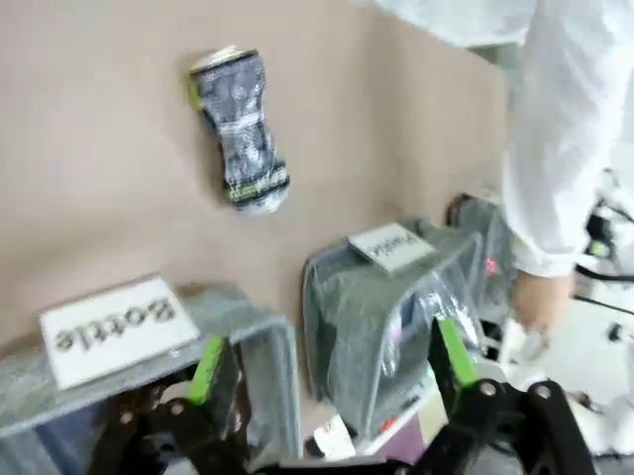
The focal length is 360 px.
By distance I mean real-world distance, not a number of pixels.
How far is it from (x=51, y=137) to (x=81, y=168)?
35 mm

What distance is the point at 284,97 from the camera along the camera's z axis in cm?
33.8

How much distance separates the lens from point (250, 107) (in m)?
0.26

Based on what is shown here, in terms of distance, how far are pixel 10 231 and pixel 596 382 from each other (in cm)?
390.9

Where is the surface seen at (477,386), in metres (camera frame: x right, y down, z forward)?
(0.048, 0.043, 0.094)

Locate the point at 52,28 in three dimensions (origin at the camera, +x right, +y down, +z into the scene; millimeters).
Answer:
(-188, -153, 170)

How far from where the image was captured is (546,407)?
80mm

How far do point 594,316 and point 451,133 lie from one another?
2914 millimetres

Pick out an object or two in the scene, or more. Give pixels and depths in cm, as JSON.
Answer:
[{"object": "silver can", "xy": [239, 134], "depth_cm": 26.7}]

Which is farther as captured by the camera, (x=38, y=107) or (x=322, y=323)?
(x=322, y=323)

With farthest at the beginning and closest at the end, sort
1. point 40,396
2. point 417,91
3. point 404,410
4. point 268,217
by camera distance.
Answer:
point 404,410 → point 417,91 → point 268,217 → point 40,396

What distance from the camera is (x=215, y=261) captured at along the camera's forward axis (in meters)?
0.32

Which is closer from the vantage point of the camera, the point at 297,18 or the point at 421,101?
the point at 297,18

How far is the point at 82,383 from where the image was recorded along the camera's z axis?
18.6 centimetres

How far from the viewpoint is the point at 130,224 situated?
0.845ft

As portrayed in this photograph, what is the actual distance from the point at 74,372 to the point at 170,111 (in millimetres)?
209

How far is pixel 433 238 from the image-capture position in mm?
501

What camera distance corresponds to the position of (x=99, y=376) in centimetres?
19.4
